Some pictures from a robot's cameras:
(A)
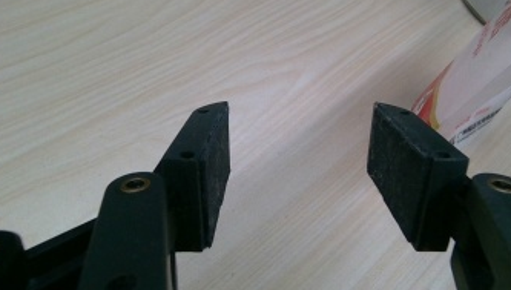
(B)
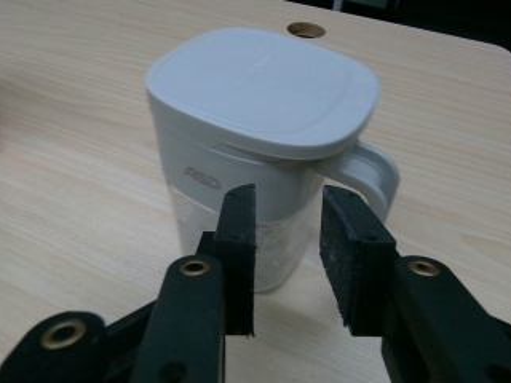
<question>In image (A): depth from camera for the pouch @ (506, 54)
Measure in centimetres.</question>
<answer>Approx. 12.8 cm</answer>
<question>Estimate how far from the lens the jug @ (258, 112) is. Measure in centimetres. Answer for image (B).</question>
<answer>Approx. 12.3 cm</answer>
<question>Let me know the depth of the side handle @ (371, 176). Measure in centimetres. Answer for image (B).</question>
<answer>Approx. 13.7 cm</answer>
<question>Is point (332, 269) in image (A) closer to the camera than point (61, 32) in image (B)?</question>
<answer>Yes</answer>
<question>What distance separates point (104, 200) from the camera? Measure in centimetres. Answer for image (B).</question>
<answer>Approx. 24.1 cm</answer>
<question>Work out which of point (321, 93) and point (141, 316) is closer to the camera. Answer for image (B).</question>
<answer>Point (141, 316)</answer>
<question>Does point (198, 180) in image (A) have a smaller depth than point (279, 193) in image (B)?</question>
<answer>Yes</answer>
